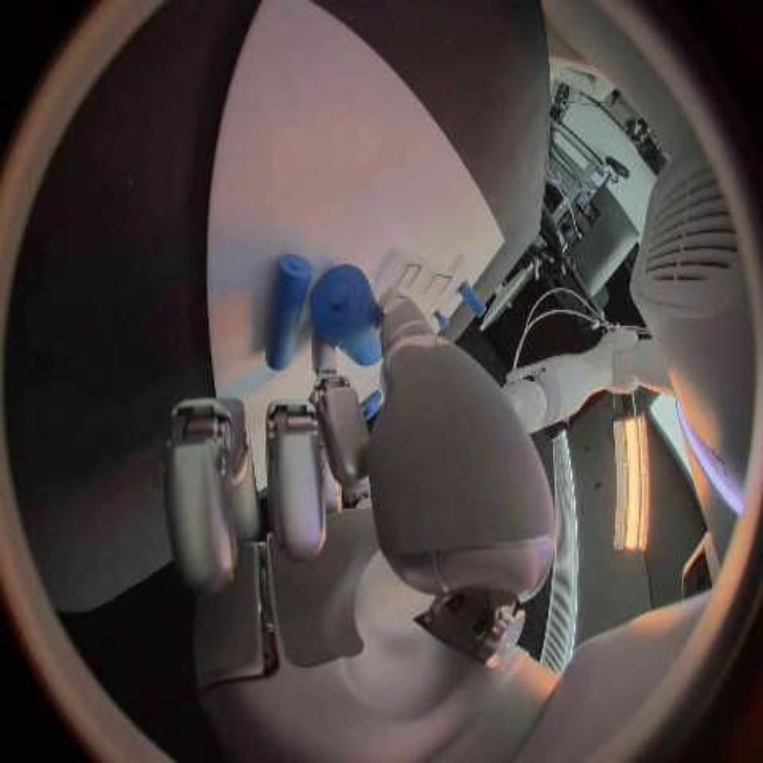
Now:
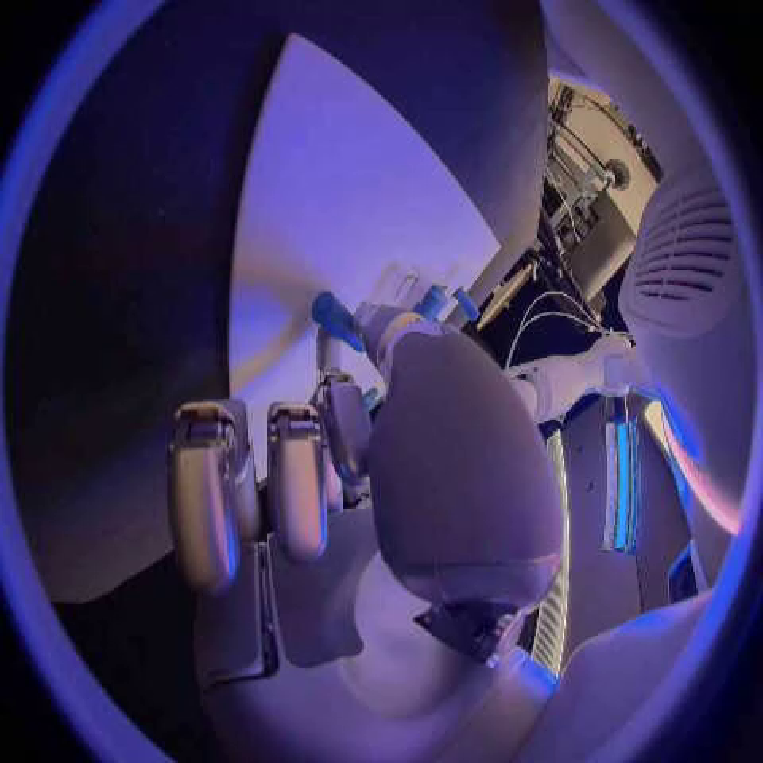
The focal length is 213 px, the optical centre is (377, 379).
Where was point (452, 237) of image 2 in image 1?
[455, 225]
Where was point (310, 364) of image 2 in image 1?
[305, 365]
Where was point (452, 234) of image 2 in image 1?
[455, 221]
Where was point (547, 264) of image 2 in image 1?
[550, 261]
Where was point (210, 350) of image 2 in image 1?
[188, 346]
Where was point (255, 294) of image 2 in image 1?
[234, 280]
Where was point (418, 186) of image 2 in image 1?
[418, 162]
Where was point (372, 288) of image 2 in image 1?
[371, 278]
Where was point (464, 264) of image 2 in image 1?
[469, 257]
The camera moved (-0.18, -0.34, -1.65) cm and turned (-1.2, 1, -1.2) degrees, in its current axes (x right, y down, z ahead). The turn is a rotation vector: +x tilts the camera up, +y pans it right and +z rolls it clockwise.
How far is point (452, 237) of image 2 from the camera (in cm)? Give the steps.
Match in image 1: (455, 225)
Lens distortion: too large to triangulate
Estimated depth: about 17.7 cm
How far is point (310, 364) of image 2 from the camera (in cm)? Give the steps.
Match in image 1: (305, 365)
Lens distortion: small
With the camera's turn undone = (305, 365) rotated by (1.2, -1, 1.2) degrees = (301, 359)
Shift in x = 301 - 310 = -9 px, too small to triangulate
Estimated depth: about 16.9 cm
